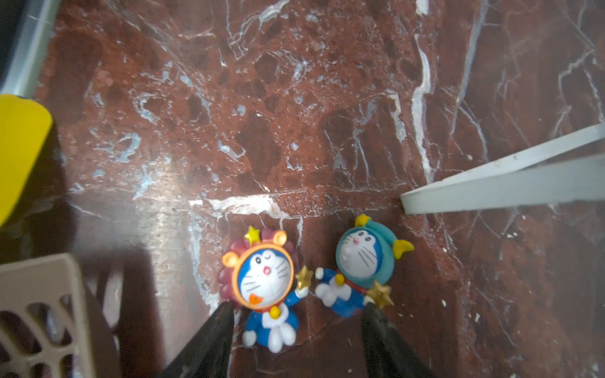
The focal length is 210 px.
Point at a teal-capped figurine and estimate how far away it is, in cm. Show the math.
Location: (368, 249)
Edges: (336, 312), (391, 231)
Apparent size = sqrt((391 - 336)^2 + (312 - 231)^2) = 98 px
True size: about 4.7 cm
Depth = focal length * true size / apparent size = 210 * 4.7 / 98 = 10.1 cm
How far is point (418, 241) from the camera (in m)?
0.138
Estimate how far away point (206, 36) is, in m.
0.132
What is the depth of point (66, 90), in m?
0.112
